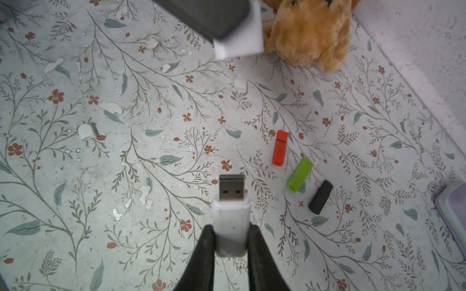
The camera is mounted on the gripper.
Input: Need the white USB drive at (232, 201)'s length. I need it in millimetres. Tell me briefly.
Output: It comes to about 44 mm.
Input: What width must the gripper clear to close on the white USB drive at (232, 201)? I need it in millimetres. Tell me briefly.
Output: About 19 mm, judging by the image.
Input: Any idea how far the brown teddy bear at (308, 34) is from the white USB drive at (232, 201)? I need it in millimetres. Tell me briefly.
Output: Straight line: 259 mm.
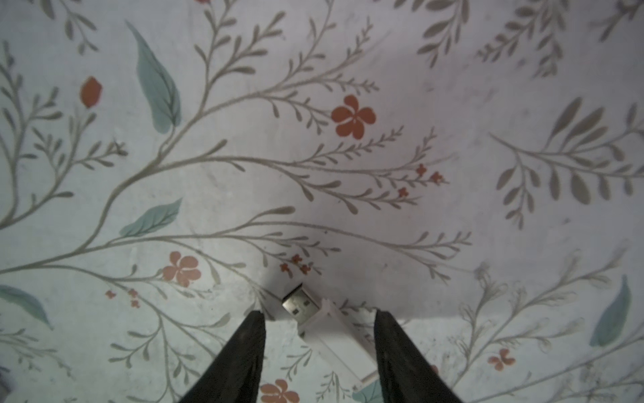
Input: Need the small white usb drive at (325, 329)'s length. I need it in millimetres. Tell me briefly.
Output: It comes to about 54 mm.
Input: What width must the gripper clear to close on the small white usb drive at (325, 329)? I need it in millimetres. Tell me briefly.
Output: About 18 mm, judging by the image.
